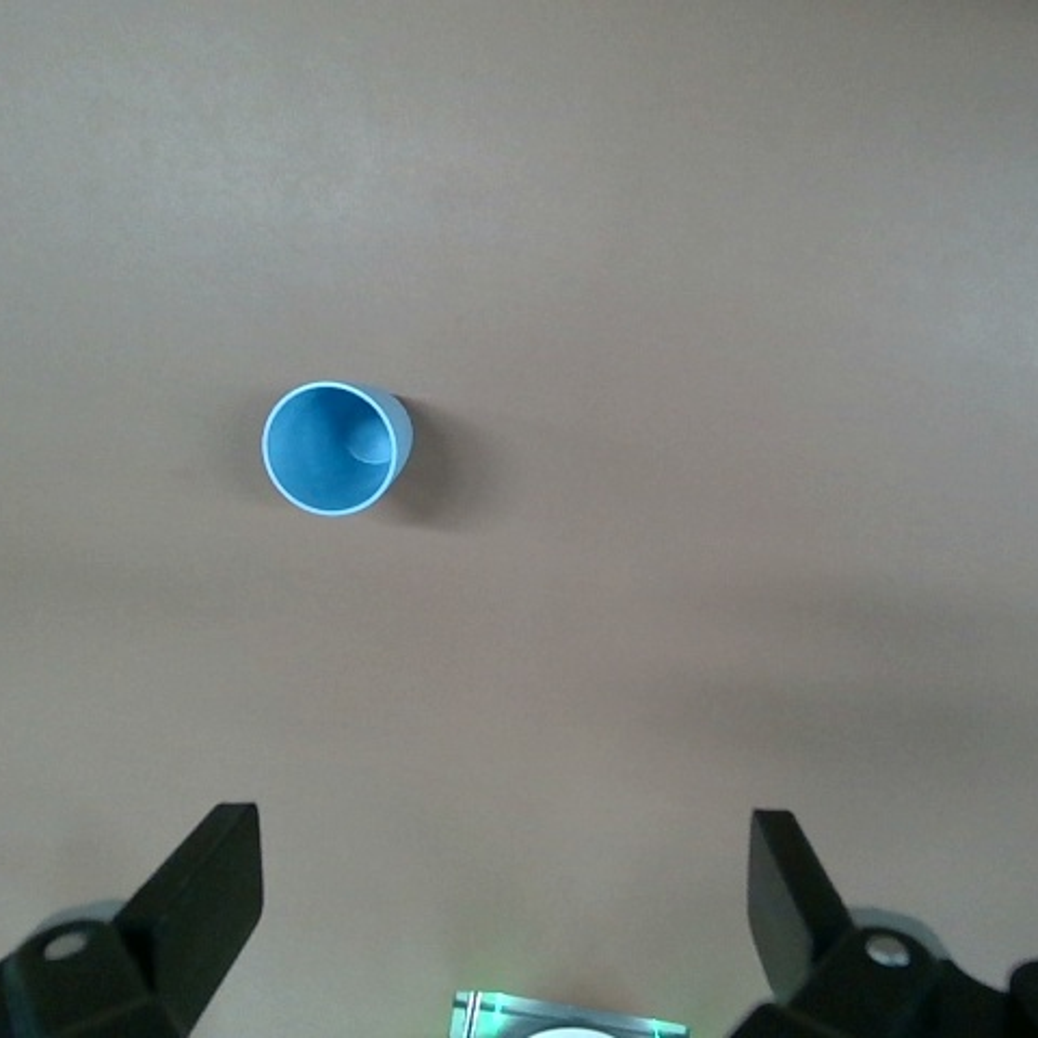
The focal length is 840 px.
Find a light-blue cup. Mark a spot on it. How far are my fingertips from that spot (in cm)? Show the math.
Where the fingertips would meet: at (512, 827), depth ≈ 16.4 cm
Light-blue cup: at (338, 437), depth ≈ 58.5 cm
Forward = object depth - fingertip depth = 58.5 - 16.4 = 42.1 cm
Right of the fingertips ≈ -14.9 cm
Down from the fingertips ≈ -11.9 cm
Distance = √(forward² + right² + down²) = √(42.1² + (-14.9)² + (-11.9)²) = 46.2 cm
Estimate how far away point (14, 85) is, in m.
0.54
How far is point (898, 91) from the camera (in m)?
0.53
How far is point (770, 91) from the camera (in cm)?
53.1
